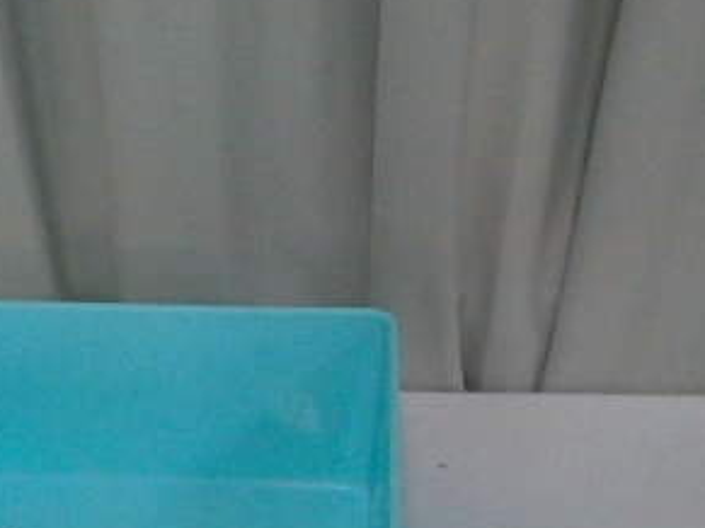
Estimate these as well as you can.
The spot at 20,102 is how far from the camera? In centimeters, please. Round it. 48 cm
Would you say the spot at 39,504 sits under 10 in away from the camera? no
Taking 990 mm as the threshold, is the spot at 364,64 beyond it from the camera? no
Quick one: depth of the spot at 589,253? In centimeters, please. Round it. 52 cm
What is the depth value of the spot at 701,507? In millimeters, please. 492 mm
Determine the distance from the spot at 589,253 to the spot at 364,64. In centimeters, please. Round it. 16 cm
